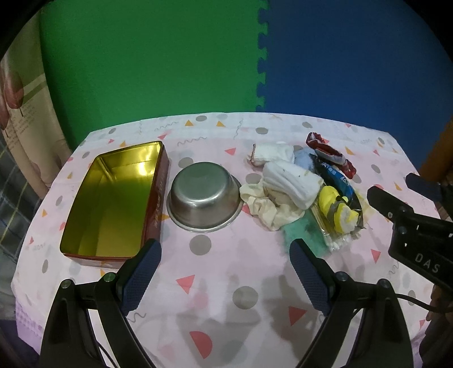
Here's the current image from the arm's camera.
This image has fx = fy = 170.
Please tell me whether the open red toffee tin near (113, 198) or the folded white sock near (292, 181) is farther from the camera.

the open red toffee tin

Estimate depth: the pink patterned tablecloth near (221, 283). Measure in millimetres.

around 200 millimetres

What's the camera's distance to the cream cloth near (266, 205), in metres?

around 0.242 metres

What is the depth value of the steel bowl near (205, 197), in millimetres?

around 240 millimetres

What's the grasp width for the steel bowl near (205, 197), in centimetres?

around 11.4 centimetres

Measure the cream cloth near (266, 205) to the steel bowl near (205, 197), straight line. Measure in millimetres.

around 86 millimetres

